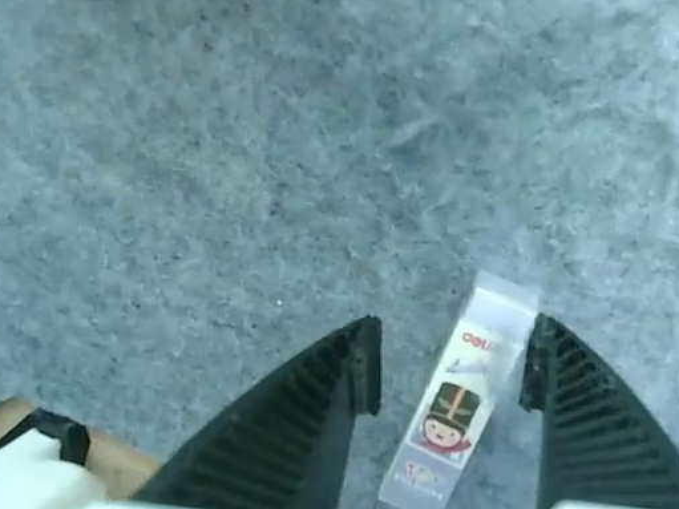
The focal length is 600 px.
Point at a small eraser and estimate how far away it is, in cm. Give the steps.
Position in the image: (490, 334)
Edge pixels: (429, 382), (492, 411)
Span in the image = √((492 - 429)² + (411 - 382)²) = 69 px
Real span ≈ 1.6 cm
Depth = focal length · real span / span in the image = 600 · 1.6 / 69 = 13.9 cm
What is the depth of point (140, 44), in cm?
15.4
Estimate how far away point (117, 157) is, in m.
0.16
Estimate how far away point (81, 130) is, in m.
0.16
